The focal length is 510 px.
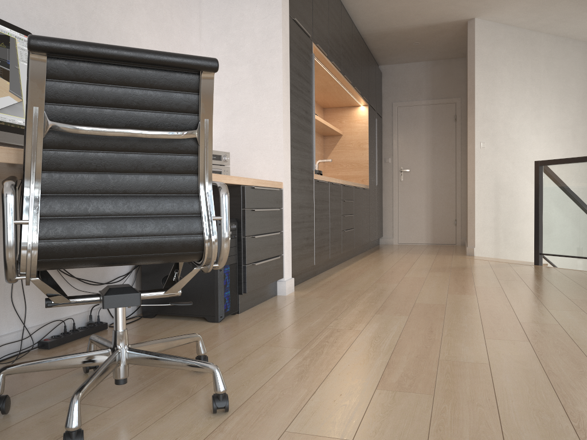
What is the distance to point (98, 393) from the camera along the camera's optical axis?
1.62m

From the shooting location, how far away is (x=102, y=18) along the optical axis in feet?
8.38

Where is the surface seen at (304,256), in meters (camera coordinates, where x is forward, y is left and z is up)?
(3.82, -0.08, -0.28)

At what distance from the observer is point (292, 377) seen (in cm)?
175

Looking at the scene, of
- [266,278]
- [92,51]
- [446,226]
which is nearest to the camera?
[92,51]

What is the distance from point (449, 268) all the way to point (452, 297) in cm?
153

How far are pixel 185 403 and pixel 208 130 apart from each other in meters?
0.81

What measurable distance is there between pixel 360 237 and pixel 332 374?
4.28 metres

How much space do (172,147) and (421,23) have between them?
5.27 m

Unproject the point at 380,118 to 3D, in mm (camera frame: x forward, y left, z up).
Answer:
(7483, -1278, 1498)

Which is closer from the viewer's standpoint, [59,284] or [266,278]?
[59,284]

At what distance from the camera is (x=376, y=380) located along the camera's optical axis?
5.62 ft

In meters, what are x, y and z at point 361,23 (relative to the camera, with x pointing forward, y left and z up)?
(5.87, -0.78, 2.28)

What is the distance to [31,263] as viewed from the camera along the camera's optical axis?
1283 millimetres

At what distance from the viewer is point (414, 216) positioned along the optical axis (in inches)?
298

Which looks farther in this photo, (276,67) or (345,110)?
(345,110)

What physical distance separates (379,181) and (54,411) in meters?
6.36

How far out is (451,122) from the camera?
7371mm

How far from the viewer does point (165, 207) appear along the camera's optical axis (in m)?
1.44

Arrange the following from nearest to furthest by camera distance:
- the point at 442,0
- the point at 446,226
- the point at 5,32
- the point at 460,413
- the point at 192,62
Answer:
the point at 192,62
the point at 460,413
the point at 5,32
the point at 442,0
the point at 446,226

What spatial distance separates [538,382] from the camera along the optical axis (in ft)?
5.49

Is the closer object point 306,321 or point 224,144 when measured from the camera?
point 306,321

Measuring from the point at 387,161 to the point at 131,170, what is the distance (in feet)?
21.6
